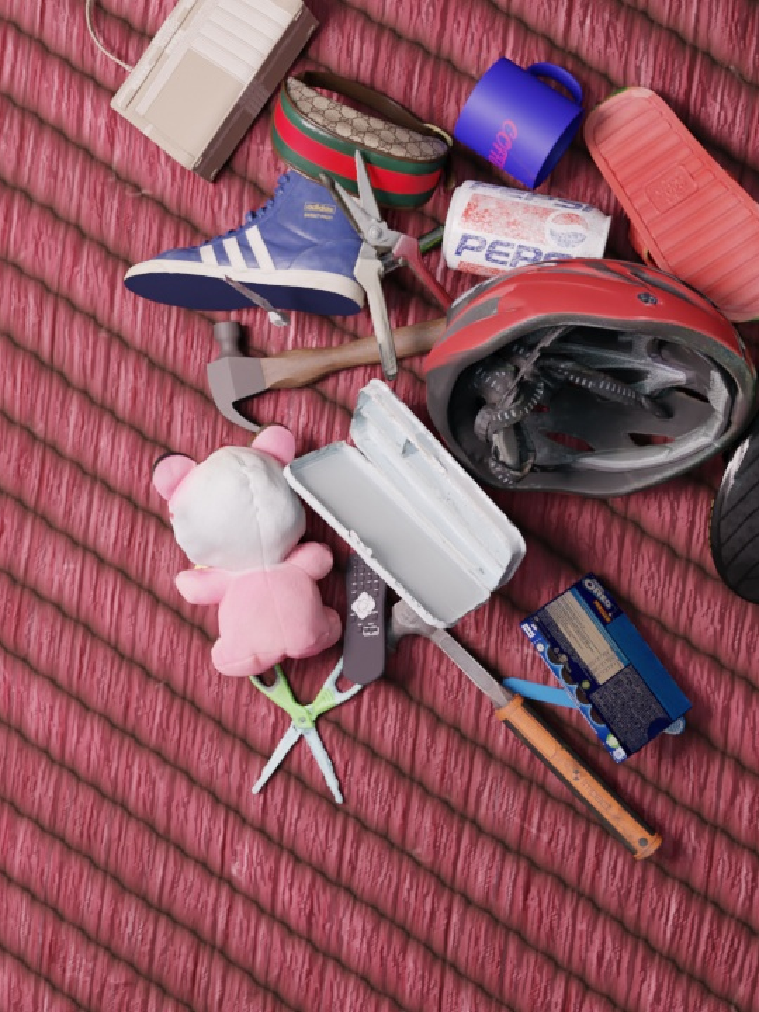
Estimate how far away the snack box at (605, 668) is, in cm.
113.5
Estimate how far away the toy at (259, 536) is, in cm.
114.4
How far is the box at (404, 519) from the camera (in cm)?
111.0
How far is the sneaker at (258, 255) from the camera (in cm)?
115.4
